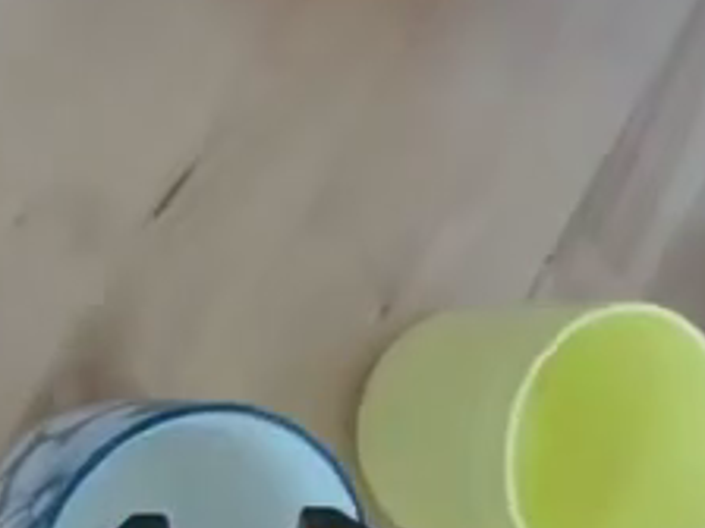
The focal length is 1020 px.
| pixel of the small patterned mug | (234, 513) |
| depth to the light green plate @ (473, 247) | Not in frame. |
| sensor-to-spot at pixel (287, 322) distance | 35.7 cm. |
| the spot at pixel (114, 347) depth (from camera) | 32.3 cm. |
